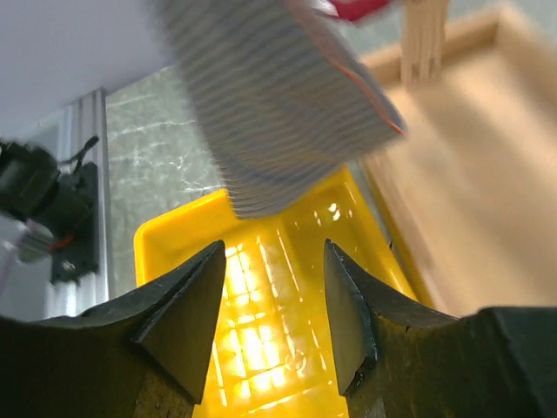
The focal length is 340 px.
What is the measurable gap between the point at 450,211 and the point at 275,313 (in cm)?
21.3

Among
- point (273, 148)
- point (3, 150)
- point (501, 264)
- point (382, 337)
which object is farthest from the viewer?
point (3, 150)

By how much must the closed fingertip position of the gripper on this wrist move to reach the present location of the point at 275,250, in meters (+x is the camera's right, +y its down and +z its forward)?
(-0.006, 0.031, 0.245)

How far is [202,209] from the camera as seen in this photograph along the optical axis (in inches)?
15.08

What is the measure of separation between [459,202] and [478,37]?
0.756 ft

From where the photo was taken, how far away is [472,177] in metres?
0.370

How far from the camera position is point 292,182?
0.830 ft

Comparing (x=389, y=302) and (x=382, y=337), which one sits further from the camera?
(x=389, y=302)

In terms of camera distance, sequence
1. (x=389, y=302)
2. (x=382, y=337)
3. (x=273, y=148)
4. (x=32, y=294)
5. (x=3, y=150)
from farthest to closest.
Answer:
(x=32, y=294) > (x=3, y=150) > (x=273, y=148) > (x=389, y=302) > (x=382, y=337)

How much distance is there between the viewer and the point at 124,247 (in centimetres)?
46.0

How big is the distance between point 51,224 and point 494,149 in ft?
1.834

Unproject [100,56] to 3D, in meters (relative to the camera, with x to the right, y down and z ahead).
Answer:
(-0.335, -0.274, 0.614)

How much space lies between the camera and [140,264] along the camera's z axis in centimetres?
36.2

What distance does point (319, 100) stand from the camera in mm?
187

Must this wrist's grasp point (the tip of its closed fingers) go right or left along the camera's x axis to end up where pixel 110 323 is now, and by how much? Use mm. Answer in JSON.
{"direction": "left", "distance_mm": 26}

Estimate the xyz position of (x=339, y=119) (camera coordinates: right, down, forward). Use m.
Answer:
(0.032, -0.051, 0.201)

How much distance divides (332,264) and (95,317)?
76 mm

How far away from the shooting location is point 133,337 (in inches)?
2.44

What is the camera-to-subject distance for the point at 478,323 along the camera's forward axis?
0.035 meters

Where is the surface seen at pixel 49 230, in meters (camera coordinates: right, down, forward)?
(-0.332, 0.032, 0.476)

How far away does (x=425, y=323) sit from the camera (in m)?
0.064

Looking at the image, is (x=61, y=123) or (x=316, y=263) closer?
(x=316, y=263)

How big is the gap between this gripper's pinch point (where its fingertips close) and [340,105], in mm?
93

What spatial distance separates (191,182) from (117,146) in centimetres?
18.4

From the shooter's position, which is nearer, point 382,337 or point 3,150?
point 382,337

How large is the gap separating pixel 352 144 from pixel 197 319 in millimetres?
151

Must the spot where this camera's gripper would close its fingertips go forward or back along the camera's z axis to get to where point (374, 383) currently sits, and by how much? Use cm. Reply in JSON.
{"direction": "back", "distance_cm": 8.6}
